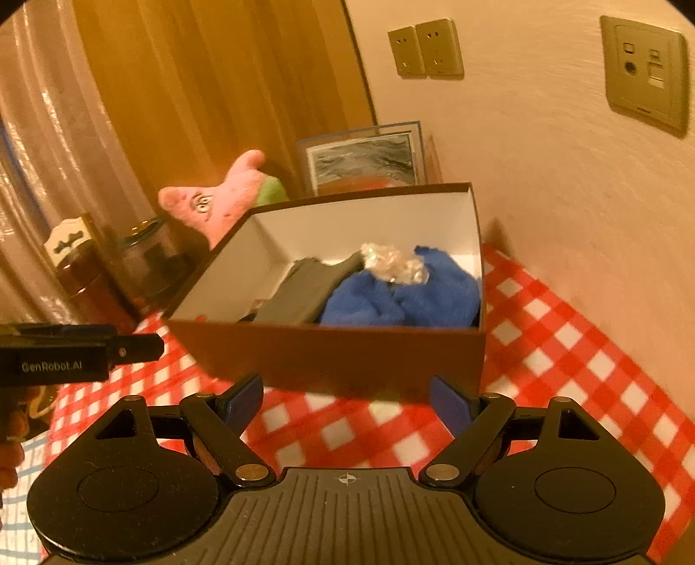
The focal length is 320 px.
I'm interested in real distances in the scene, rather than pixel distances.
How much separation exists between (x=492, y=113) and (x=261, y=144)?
0.435m

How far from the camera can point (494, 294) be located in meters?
0.387

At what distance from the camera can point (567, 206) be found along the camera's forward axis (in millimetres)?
289

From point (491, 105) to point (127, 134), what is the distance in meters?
0.612

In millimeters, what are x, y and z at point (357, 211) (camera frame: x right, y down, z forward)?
(14, -126, 448)

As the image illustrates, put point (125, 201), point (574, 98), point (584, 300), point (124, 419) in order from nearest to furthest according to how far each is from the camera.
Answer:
point (124, 419), point (574, 98), point (584, 300), point (125, 201)

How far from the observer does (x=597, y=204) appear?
248 mm

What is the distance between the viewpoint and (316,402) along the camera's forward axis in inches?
13.53

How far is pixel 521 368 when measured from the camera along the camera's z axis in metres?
0.303

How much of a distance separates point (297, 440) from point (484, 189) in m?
0.413

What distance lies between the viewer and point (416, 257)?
36.5 cm

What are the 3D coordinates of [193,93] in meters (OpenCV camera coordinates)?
(-0.284, -0.383, 0.462)

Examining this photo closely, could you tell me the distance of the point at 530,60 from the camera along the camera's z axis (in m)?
0.228

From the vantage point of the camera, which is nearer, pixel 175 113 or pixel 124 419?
pixel 124 419

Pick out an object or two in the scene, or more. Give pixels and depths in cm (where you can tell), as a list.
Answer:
- crinkly clear bag [393,263]
- folded grey cloth [300,291]: 45.9 cm
- blue cloth [404,296]: 34.6 cm
- brown box [339,352]: 27.2 cm
- checked cloth [565,348]: 30.0 cm
- pink star plush [222,202]: 51.3 cm

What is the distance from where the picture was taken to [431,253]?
0.450m

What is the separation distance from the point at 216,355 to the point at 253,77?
50.4 cm

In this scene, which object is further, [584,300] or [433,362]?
[584,300]
